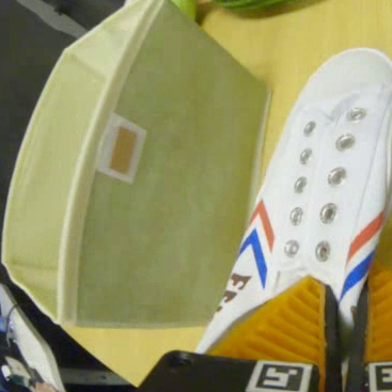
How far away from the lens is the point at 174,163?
246 mm

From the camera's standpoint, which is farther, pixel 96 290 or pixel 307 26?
pixel 307 26

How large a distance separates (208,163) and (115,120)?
0.303 ft

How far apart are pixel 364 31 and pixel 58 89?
1.156 feet

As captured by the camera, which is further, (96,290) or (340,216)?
(96,290)

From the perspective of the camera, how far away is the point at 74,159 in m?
0.395

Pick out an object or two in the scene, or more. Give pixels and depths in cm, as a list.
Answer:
- pale green fabric storage box [143,189]: 22.6 cm

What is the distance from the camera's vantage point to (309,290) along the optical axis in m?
0.125

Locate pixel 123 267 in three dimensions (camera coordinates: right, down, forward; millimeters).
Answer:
(-50, 52, 213)

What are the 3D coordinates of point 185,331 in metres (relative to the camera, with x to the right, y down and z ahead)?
(-0.028, 0.168, 0.351)

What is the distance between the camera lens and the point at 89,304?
0.191 meters

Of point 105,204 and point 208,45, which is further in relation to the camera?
point 208,45

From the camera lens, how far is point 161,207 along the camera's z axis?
0.238m

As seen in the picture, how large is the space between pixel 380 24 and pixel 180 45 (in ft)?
0.659

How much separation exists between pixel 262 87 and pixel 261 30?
0.130m

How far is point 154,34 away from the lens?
0.221 m

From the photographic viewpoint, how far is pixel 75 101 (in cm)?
38.6

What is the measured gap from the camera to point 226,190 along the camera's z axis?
28.8 centimetres
